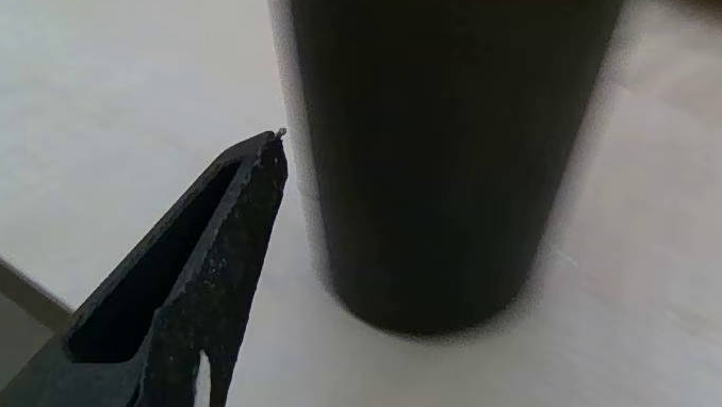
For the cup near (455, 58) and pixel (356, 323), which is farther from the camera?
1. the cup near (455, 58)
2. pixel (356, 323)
2. pixel (356, 323)
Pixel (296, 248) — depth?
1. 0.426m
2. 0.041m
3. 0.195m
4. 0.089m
3. 0.195m
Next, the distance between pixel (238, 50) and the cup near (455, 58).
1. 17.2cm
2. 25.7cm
1. 17.2cm
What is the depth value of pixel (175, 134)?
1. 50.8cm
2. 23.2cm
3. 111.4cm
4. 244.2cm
2. 23.2cm
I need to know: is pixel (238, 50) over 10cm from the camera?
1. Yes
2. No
1. Yes
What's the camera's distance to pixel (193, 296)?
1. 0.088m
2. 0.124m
1. 0.088m
